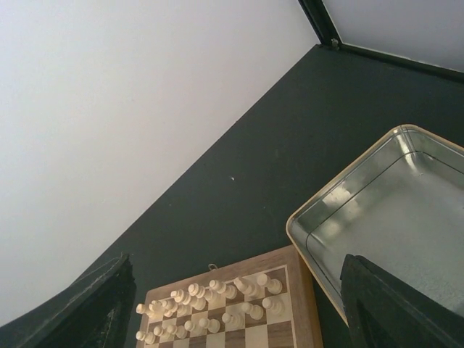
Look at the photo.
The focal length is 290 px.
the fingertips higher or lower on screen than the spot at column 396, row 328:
higher
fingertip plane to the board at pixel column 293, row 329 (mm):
125
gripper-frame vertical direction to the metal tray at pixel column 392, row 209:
down
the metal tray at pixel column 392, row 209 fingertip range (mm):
291
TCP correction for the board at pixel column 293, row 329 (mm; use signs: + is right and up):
(+63, -204)
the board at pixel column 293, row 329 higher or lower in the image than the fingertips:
lower
